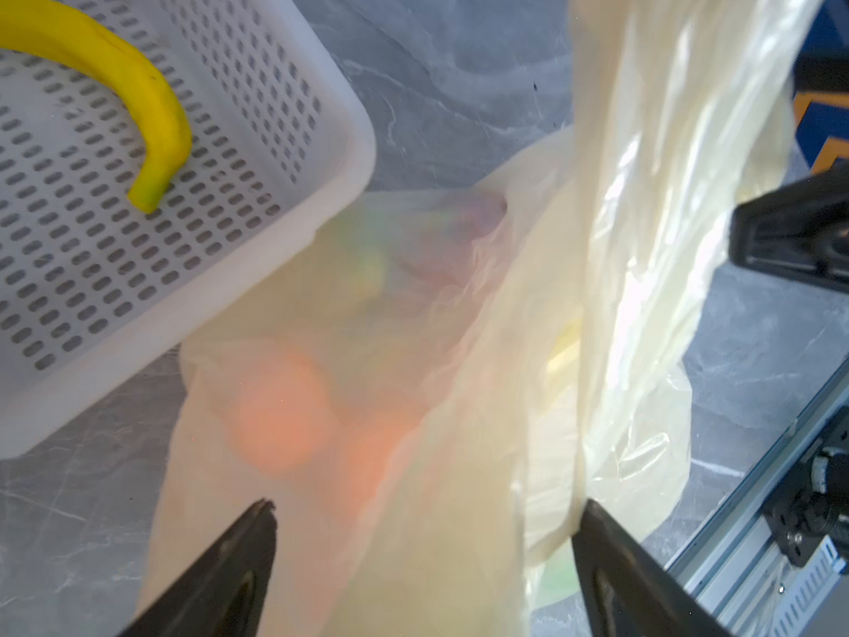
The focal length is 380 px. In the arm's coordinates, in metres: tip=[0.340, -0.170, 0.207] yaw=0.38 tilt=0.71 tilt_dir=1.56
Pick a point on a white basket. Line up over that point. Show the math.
White basket: at (54, 287)
Spot straight below the gripper: (344, 430)
Gap right in the picture ≈ -0.178 m
Gap up in the picture ≈ 0.088 m
Picture right, in the arm's axes = (cos(yaw), sin(yaw)) = (cos(0.38), sin(0.38)) = (0.929, 0.371)
Picture up, in the arm's axes = (-sin(yaw), cos(yaw)) = (-0.371, 0.929)
Move = gap right * picture right + gap up * picture up = -0.178 * (0.929, 0.371) + 0.088 * (-0.371, 0.929) = (-0.198, 0.016) m
Goal = tip + move = (0.340, -0.170) + (-0.198, 0.016) = (0.142, -0.154) m
Length of the move = sqrt((-0.198)^2 + 0.016^2) = 0.199 m
Already lined up (within 0.02 m)? 0.199 >= 0.02, so no
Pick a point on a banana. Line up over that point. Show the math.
Banana: at (13, 20)
Spot straight below the gripper: (344, 430)
Gap right in the picture ≈ -0.199 m
Gap up in the picture ≈ 0.227 m
Picture right, in the arm's axes = (cos(yaw), sin(yaw)) = (cos(0.38), sin(0.38)) = (0.929, 0.371)
Picture up, in the arm's axes = (-sin(yaw), cos(yaw)) = (-0.371, 0.929)
Move = gap right * picture right + gap up * picture up = -0.199 * (0.929, 0.371) + 0.227 * (-0.371, 0.929) = (-0.269, 0.137) m
Goal = tip + move = (0.340, -0.170) + (-0.269, 0.137) = (0.071, -0.033) m
Length of the move = sqrt((-0.269)^2 + 0.137^2) = 0.302 m
Already lined up (within 0.02 m)? 0.302 >= 0.02, so no
